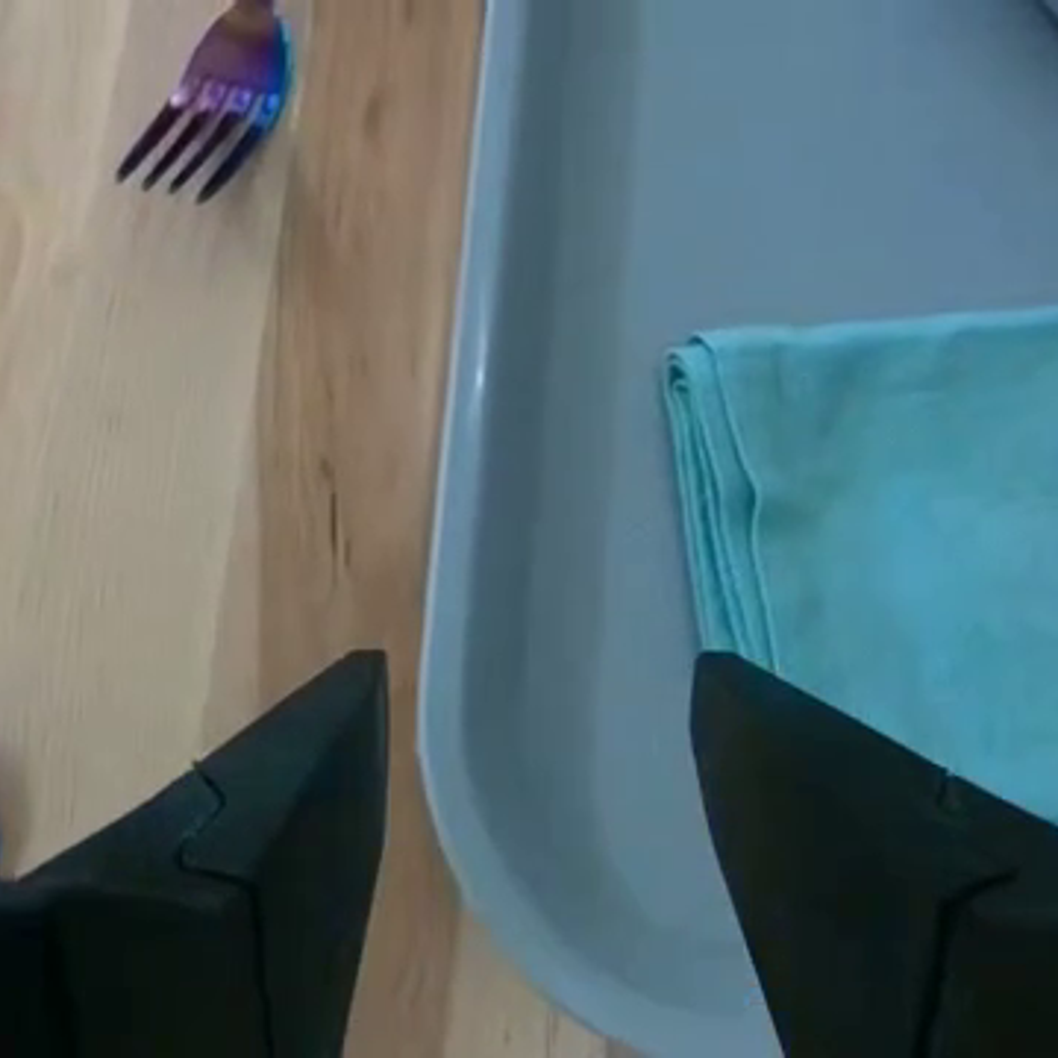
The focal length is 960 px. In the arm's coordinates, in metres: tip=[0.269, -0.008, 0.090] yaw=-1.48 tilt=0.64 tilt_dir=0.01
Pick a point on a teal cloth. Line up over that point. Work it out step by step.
Teal cloth: at (1044, 512)
Spot straight below the gripper: (500, 749)
Gap right in the image ≈ 0.125 m
Gap up in the image ≈ 0.054 m
Image right, in the arm's axes = (cos(yaw), sin(yaw)) = (cos(-1.48), sin(-1.48)) = (0.091, -0.996)
Image up, in the arm's axes = (-sin(yaw), cos(yaw)) = (0.996, 0.091)
Move = gap right * image right + gap up * image up = 0.125 * (0.091, -0.996) + 0.054 * (0.996, 0.091) = (0.065, -0.120) m
New position = tip + move = (0.269, -0.008) + (0.065, -0.120) = (0.334, -0.128) m
Length of the move = sqrt(0.065^2 + (-0.120)^2) = 0.136 m
Lined up already (within 0.02 m)? 0.136 >= 0.02, so no
